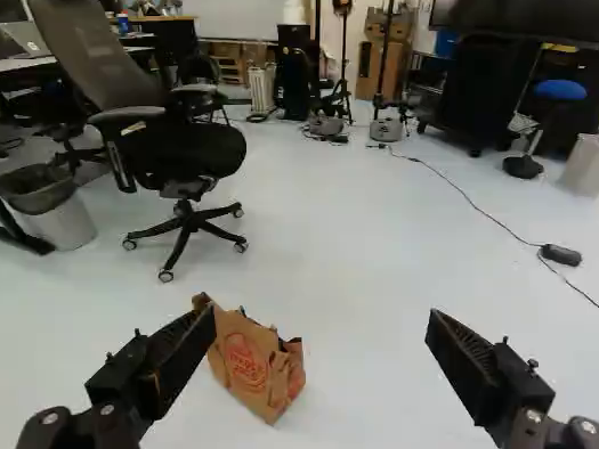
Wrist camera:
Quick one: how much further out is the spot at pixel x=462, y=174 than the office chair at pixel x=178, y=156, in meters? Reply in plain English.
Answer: I'd say 1.1 meters.
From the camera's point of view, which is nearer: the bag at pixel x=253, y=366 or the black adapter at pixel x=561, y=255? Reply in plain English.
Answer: Should be the bag.
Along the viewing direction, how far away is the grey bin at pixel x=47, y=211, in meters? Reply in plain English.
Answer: Around 1.4 meters.
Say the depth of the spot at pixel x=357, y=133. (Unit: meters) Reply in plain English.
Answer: Maybe 3.2 meters.
